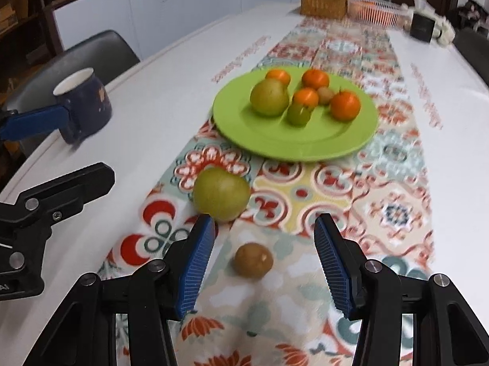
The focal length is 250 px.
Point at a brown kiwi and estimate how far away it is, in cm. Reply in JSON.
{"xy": [253, 260], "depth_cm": 16.3}
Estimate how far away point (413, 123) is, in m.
0.315
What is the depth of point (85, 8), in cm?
64.6
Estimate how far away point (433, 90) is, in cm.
39.6
